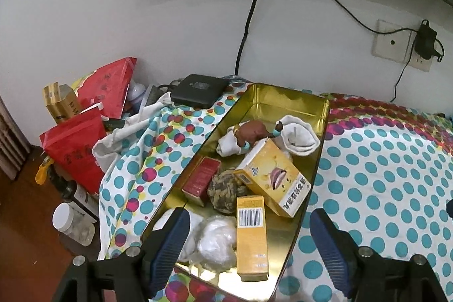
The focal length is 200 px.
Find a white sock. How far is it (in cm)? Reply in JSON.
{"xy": [299, 137], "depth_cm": 27.2}
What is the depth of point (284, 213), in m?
0.232
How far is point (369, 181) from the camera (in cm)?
28.2
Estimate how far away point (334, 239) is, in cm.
8.1
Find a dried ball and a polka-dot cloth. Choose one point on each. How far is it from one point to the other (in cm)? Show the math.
Dried ball: pixel (224, 190), depth: about 23.2 cm
Polka-dot cloth: pixel (386, 177), depth: about 28.3 cm
Difference across the image: about 25.7 cm
Depth difference = 28.3 - 23.2 = 5.1 cm
Total distance = sqrt(difference across the image^2 + depth difference^2) = sqrt(25.7^2 + 5.1^2) = 26.2 cm
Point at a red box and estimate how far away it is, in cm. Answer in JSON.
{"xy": [199, 178], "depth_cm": 25.9}
